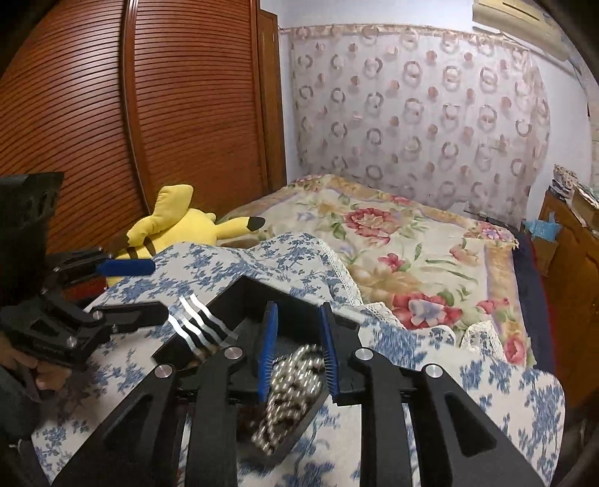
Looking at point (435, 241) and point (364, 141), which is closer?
point (435, 241)

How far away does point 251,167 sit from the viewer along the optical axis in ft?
3.94

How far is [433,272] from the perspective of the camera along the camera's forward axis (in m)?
0.70

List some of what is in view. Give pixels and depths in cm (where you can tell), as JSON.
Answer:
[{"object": "slatted wooden wardrobe", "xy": [131, 112], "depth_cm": 54.8}, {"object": "blurred pearl strand", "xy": [296, 371]}, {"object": "box", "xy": [240, 289], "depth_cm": 23.2}]

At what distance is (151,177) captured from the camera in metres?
0.73

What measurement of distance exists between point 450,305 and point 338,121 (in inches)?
70.56

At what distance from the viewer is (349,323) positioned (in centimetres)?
17.8

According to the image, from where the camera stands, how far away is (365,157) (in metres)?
1.83

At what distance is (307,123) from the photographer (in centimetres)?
194.3

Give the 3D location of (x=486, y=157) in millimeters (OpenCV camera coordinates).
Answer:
(1458, -737, 1231)

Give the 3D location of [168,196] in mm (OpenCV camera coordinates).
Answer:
(-366, -159, 566)

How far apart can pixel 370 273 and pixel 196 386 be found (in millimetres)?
700

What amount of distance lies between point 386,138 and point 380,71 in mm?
604

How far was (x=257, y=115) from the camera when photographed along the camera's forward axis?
3.581 ft

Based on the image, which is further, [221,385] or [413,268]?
[413,268]

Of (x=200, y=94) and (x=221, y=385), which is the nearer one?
(x=221, y=385)

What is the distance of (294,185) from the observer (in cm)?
132.0

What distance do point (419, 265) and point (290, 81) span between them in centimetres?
203.8
